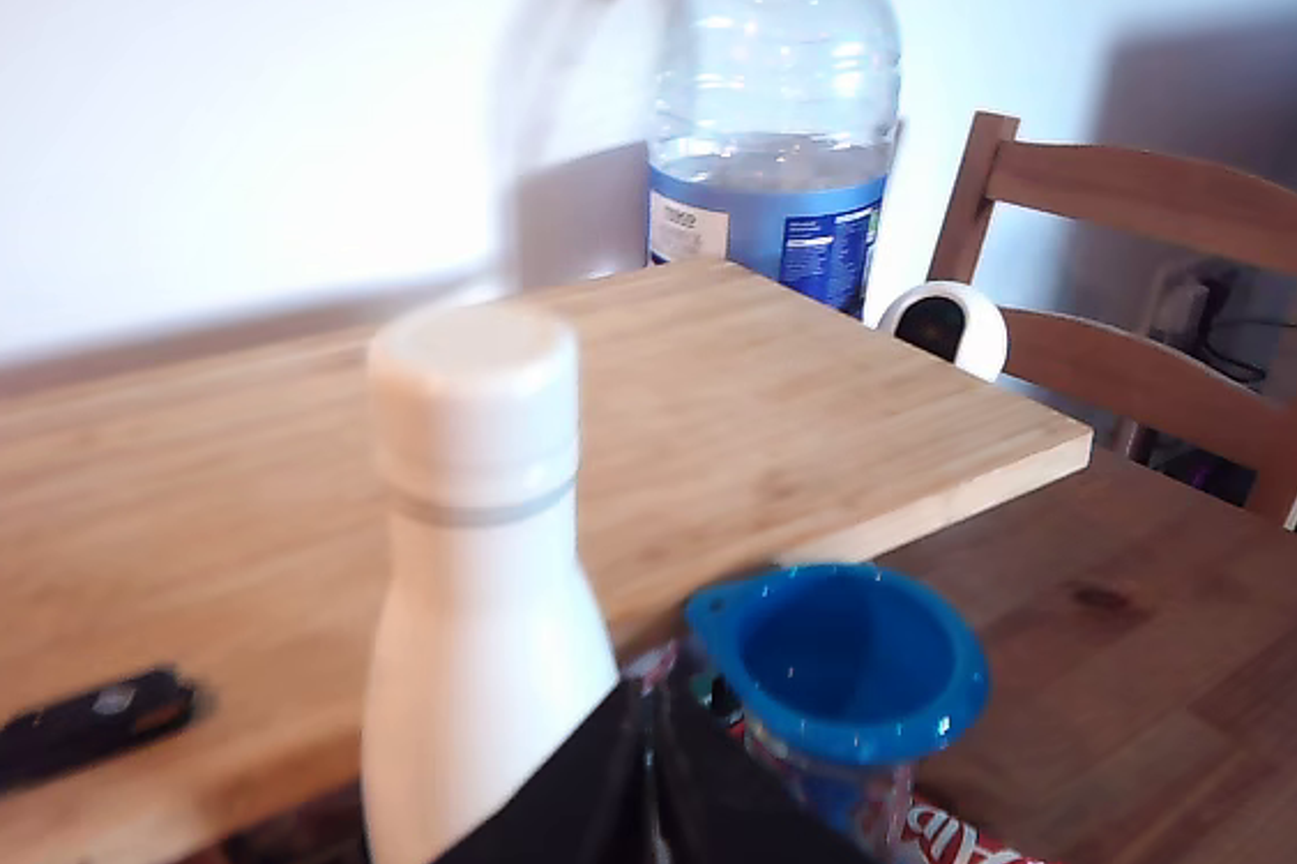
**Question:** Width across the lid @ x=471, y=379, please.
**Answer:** Around 4.1 centimeters across.

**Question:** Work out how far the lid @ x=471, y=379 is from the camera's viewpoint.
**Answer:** 19.3 centimeters from the camera.

